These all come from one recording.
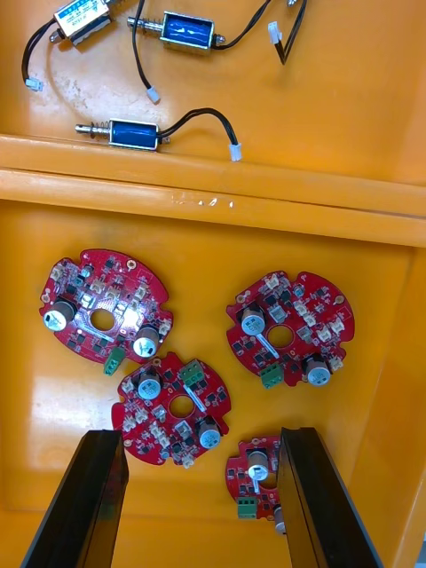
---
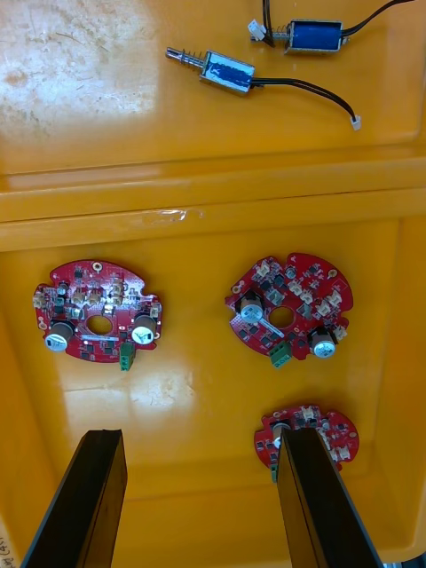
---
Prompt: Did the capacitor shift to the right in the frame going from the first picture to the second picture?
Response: No

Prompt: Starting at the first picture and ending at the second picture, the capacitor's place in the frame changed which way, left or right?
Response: Left

